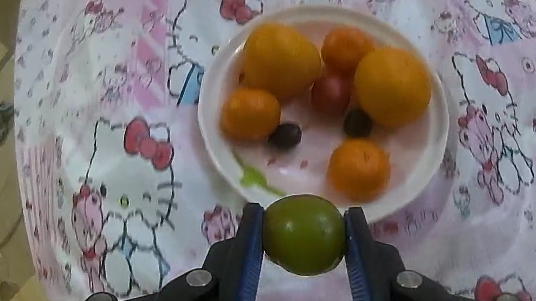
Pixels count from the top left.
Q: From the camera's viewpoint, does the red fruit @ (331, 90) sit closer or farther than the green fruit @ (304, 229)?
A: farther
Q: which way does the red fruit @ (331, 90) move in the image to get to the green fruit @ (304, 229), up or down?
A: down
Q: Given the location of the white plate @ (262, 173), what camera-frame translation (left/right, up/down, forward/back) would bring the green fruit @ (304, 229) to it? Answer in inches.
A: left by 1.2 in, then up by 0.1 in, then forward by 5.4 in
